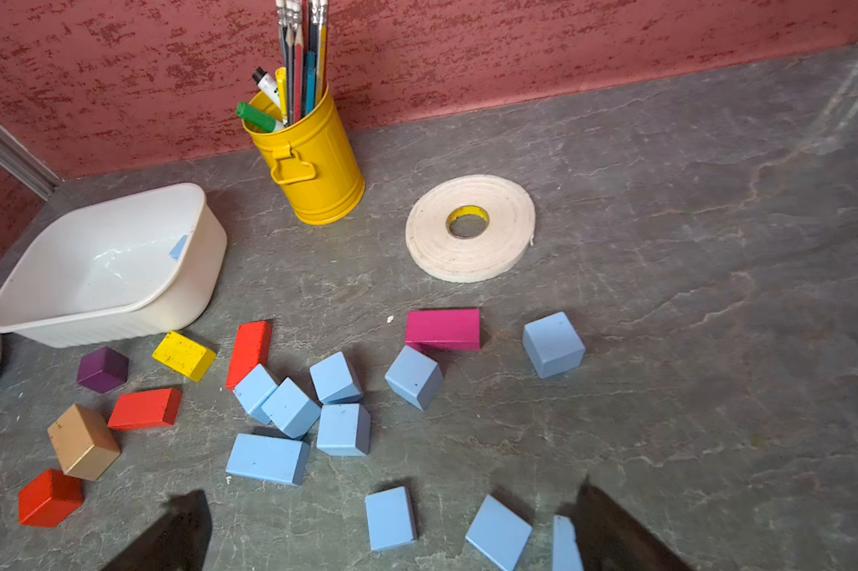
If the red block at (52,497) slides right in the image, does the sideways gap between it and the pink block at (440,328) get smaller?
Yes.
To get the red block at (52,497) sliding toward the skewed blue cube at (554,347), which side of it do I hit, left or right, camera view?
Left.
